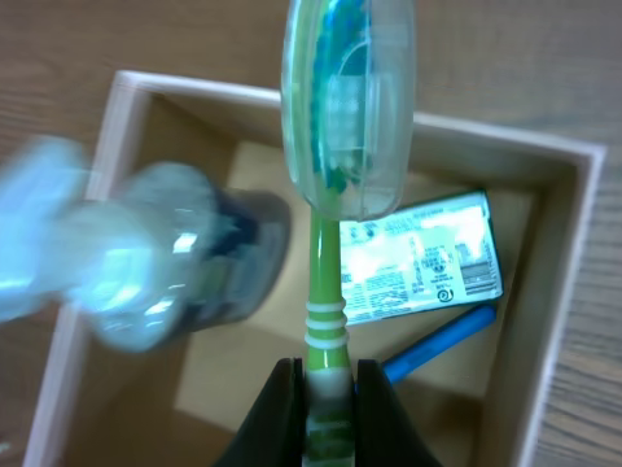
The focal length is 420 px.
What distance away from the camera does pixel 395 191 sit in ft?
0.287

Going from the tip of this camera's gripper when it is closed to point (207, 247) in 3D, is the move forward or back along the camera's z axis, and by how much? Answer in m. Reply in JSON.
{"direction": "forward", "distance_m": 0.080}

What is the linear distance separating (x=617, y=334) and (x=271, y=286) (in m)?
0.190

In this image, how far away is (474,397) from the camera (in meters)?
0.227

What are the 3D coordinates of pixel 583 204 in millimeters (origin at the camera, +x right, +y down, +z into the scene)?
(87, -9, 130)

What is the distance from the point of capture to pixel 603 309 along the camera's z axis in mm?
212

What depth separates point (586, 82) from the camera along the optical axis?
0.221m

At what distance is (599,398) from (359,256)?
144 mm

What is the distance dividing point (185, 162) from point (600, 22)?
0.239 m

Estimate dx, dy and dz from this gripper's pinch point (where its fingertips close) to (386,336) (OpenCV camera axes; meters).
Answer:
(0.041, 0.026, 0.150)

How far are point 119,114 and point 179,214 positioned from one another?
58 millimetres

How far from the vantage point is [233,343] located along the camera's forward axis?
0.894 feet

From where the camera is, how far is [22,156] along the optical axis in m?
0.340

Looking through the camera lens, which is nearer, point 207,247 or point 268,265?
point 207,247

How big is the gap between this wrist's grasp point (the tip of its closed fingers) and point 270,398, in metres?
0.024

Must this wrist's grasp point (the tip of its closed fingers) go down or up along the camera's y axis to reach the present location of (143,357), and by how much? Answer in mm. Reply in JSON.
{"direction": "down", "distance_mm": 36}

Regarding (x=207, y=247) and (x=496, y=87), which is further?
(x=496, y=87)

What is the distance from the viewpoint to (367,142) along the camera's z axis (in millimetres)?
81

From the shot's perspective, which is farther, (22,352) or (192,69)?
(22,352)

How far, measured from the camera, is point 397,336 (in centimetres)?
24.3

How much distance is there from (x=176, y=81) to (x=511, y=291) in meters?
0.196

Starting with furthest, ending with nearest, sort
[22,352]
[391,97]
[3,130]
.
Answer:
[3,130], [22,352], [391,97]

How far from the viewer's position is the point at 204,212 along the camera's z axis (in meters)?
0.171

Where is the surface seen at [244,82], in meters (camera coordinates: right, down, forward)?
(-0.045, -0.102, 0.284)

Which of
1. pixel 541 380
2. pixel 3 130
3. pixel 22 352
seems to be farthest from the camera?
pixel 3 130

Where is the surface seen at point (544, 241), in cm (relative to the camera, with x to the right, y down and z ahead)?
(9.8, 0.4, 17.2)
